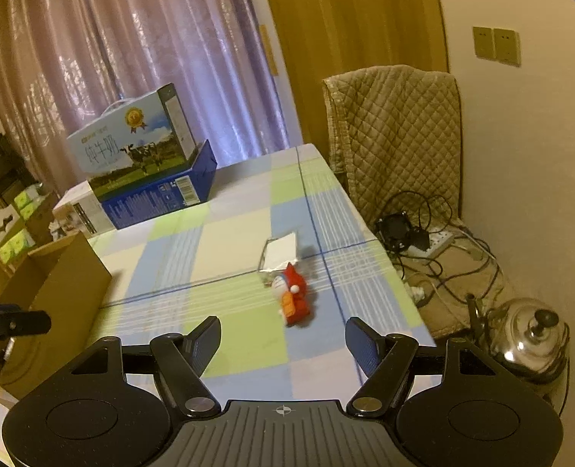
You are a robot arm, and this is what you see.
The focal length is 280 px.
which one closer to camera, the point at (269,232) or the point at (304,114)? the point at (269,232)
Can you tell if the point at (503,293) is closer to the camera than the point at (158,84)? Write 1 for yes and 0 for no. 1
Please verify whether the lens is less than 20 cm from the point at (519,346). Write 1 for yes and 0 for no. 0
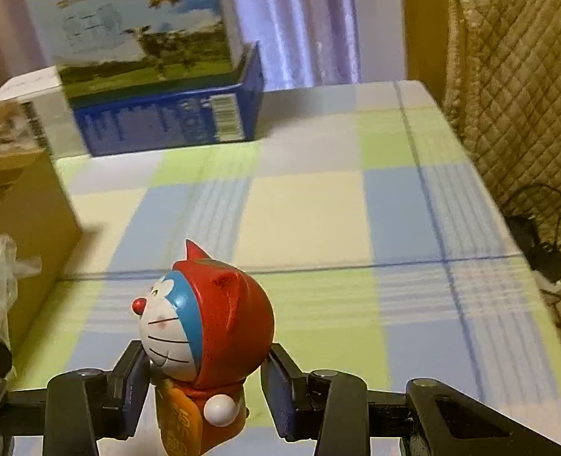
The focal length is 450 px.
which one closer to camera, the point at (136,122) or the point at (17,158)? the point at (17,158)
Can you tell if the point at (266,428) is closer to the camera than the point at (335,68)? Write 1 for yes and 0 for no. 1
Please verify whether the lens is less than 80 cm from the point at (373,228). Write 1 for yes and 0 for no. 1
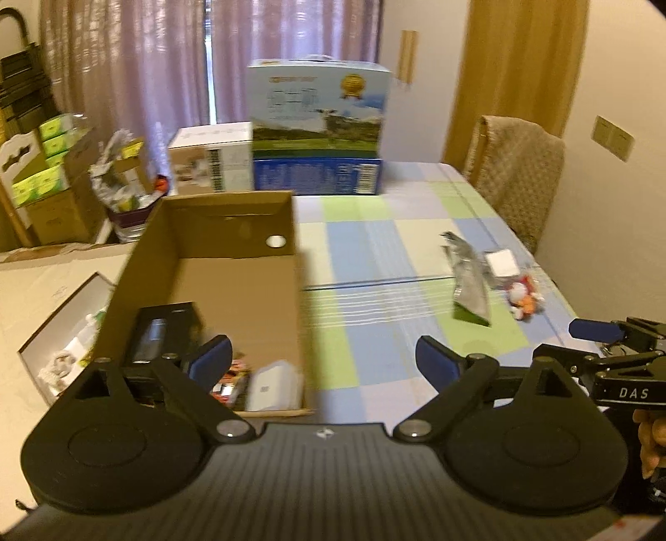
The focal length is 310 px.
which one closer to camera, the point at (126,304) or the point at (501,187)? the point at (126,304)
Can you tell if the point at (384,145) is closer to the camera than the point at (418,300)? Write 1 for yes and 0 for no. 0
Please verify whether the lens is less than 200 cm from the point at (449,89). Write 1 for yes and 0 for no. 1
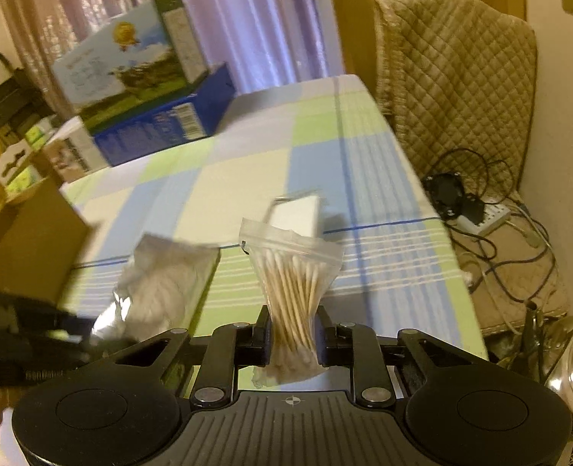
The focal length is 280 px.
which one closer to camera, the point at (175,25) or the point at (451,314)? the point at (451,314)
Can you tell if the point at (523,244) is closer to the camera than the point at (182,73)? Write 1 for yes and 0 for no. 0
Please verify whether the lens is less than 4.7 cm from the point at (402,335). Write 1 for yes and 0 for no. 0
